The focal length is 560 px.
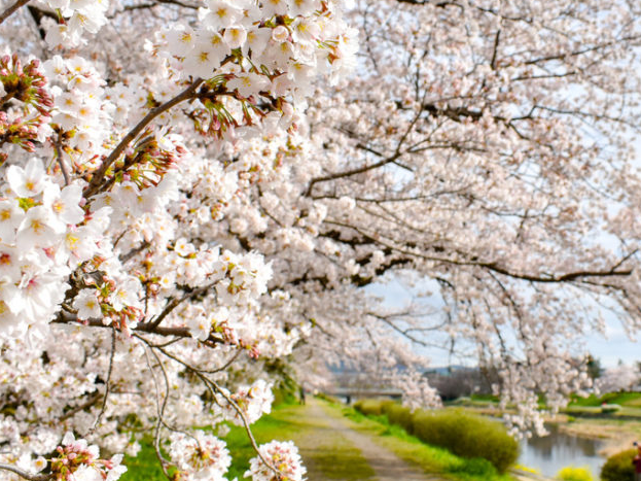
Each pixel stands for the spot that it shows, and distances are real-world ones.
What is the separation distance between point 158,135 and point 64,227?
814mm

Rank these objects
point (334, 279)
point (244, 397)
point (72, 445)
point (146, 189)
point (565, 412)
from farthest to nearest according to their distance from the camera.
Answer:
point (565, 412) → point (334, 279) → point (244, 397) → point (72, 445) → point (146, 189)

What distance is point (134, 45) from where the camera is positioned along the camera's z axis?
7.60m

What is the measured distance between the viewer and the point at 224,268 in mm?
2824

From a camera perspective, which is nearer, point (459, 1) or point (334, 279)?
point (459, 1)

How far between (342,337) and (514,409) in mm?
4715

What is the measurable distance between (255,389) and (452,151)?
511cm

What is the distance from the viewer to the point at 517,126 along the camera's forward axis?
8.44m

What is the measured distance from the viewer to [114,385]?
664 cm

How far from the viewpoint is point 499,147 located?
7654mm

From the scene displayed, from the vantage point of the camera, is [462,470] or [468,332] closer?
[468,332]

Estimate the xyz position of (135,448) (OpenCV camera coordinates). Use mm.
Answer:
(-2034, 2310, 6829)

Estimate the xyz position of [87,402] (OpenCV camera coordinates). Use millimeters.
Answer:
(-2478, 1728, 6626)

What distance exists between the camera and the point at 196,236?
7185 millimetres

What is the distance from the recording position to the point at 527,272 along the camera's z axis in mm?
8671

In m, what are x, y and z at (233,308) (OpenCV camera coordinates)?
(-0.55, 0.43, 3.79)

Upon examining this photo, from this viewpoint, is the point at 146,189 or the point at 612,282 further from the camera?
the point at 612,282

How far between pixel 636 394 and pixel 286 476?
67.6 metres

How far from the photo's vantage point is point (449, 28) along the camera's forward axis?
8186 millimetres

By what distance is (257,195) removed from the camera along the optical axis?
681 cm

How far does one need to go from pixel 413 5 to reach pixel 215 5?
767cm

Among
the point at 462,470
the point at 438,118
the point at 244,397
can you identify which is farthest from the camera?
the point at 462,470

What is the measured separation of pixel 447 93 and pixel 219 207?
3744 millimetres
